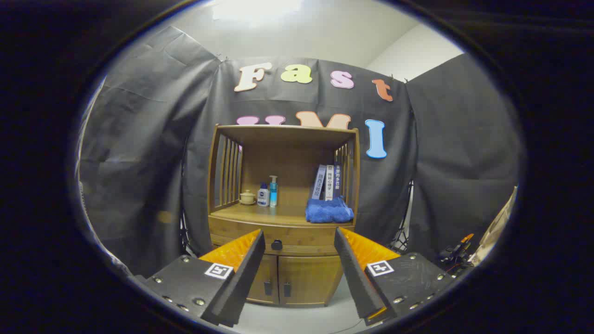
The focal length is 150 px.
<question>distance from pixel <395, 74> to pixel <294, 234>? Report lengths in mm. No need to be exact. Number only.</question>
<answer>1971</answer>
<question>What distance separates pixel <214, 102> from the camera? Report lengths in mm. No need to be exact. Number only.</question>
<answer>778</answer>
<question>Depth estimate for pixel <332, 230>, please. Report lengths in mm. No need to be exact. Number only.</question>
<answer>488</answer>
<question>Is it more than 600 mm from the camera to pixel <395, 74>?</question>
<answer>yes</answer>
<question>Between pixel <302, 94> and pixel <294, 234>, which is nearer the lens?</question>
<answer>pixel <294, 234></answer>
